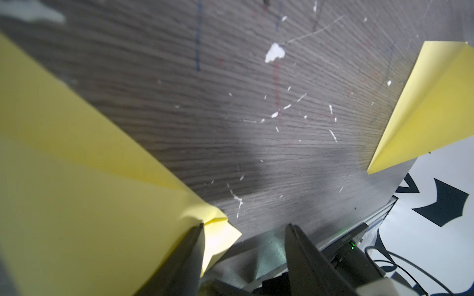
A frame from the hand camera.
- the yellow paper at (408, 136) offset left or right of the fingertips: 20.0 cm right
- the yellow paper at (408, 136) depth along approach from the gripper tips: 11.5 cm
